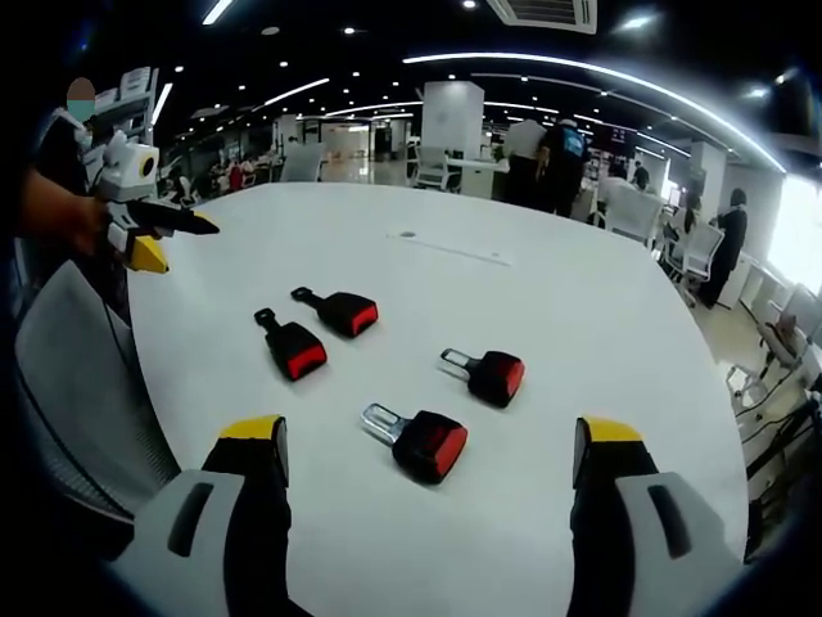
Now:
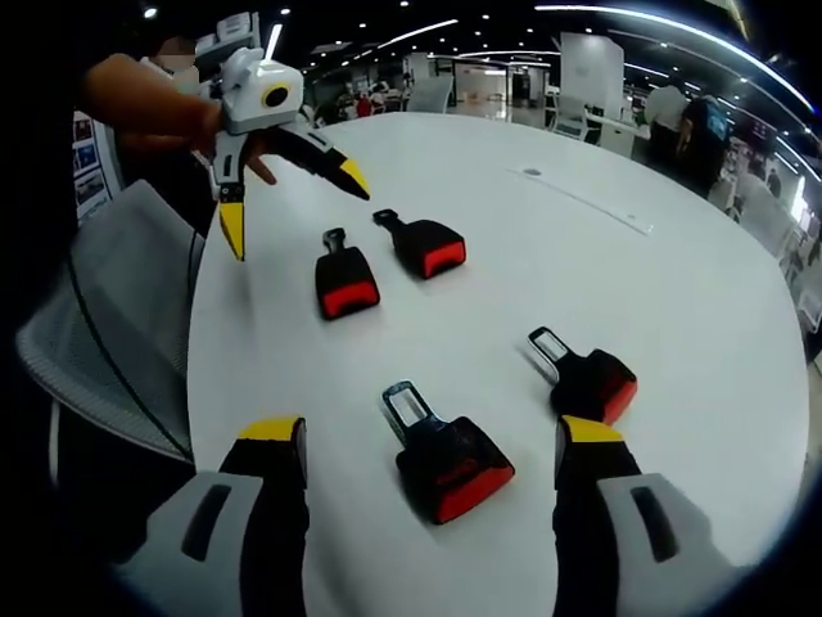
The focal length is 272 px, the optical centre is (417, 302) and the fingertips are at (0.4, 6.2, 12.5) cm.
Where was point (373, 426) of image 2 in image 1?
[360, 439]
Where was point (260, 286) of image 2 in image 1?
[210, 363]
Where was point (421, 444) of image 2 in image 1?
[403, 431]
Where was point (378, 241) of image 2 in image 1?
[306, 315]
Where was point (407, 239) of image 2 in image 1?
[330, 310]
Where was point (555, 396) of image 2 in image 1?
[470, 387]
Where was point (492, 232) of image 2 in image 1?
[389, 292]
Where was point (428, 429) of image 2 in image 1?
[403, 425]
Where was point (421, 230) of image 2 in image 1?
[340, 301]
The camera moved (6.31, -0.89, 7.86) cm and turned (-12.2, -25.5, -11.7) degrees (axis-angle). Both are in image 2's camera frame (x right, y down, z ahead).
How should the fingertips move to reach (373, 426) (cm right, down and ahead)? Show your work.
Match in image 1: (360, 439)
Lens distortion: too large to triangulate
Depth: about 16.3 cm
Right of the camera: about -2.9 cm
Down from the camera: about 8.1 cm
Offset = (right, down, depth) - fingertips = (-2.9, 8.1, 16.3) - (0.4, 6.2, 12.5) = (-3.3, 1.9, 3.8) cm
Between the fingers? no
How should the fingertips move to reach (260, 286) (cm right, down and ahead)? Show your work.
Match in image 1: (210, 363)
Lens distortion: too large to triangulate
Depth: about 28.1 cm
Right of the camera: about -18.6 cm
Down from the camera: about -2.0 cm
Offset = (right, down, depth) - fingertips = (-18.6, -2.0, 28.1) - (0.4, 6.2, 12.5) = (-19.0, -8.2, 15.6) cm
Between the fingers? no
